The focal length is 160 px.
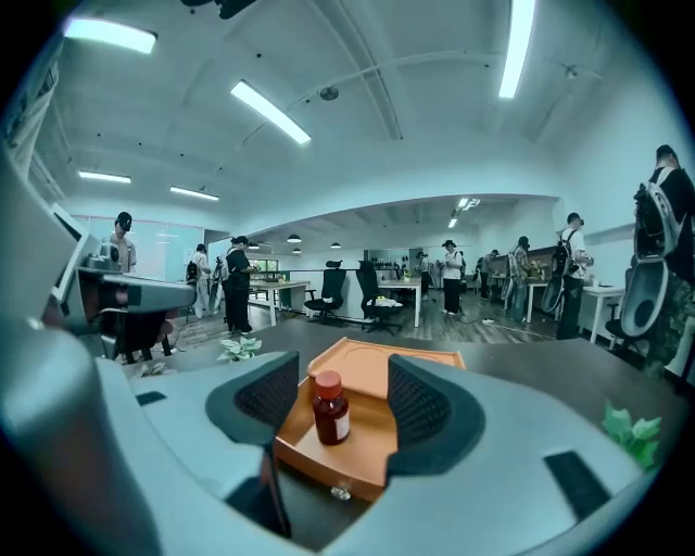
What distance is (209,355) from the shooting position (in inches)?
15.59

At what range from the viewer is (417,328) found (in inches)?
99.54

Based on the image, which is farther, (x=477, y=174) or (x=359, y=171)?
(x=359, y=171)

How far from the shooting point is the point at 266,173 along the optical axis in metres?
3.688

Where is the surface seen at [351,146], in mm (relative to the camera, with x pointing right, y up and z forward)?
(107, 2559, 2787)

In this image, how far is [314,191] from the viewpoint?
3259 millimetres

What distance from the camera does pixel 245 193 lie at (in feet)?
14.532

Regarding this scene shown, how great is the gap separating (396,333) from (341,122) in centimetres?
361.4

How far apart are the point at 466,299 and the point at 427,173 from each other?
164.89 inches

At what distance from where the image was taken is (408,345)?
47.5cm

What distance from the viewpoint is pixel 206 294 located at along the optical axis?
9.555 feet

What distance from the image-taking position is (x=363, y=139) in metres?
2.655

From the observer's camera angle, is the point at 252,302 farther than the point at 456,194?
Yes

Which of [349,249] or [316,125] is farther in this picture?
[349,249]

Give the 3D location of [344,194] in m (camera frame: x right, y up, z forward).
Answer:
(-0.022, 1.515, 2.952)

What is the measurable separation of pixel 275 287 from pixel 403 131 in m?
3.423

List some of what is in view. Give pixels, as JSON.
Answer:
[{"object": "bottle", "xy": [329, 411]}, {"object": "box", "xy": [374, 450]}]

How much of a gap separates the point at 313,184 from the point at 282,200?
960 millimetres
